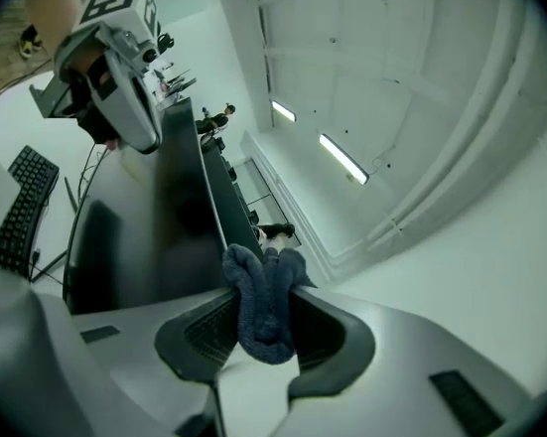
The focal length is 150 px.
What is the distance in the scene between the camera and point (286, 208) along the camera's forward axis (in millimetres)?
3927

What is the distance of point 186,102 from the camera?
32.5cm

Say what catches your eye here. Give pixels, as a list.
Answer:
- cloth (262, 300)

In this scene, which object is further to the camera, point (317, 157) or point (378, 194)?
point (317, 157)

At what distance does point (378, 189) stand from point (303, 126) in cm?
275.1

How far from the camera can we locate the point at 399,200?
2.084 meters

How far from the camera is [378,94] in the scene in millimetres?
1503

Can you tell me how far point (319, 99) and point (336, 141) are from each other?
1.020 meters

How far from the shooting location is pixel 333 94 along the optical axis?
7.478 ft

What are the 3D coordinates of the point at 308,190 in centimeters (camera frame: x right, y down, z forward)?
(86.6, -69.7, 363.1)

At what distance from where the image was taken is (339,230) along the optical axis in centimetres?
301.5

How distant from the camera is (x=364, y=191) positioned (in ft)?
8.930

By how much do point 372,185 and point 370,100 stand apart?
1.461 meters

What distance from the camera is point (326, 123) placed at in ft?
9.673

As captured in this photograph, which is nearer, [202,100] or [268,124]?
[202,100]

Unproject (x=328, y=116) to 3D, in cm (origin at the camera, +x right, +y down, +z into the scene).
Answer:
(121.4, -220.9, 277.5)

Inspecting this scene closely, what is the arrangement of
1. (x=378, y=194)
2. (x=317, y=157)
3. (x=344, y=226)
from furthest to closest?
(x=317, y=157) > (x=344, y=226) > (x=378, y=194)

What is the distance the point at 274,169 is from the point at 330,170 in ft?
4.674
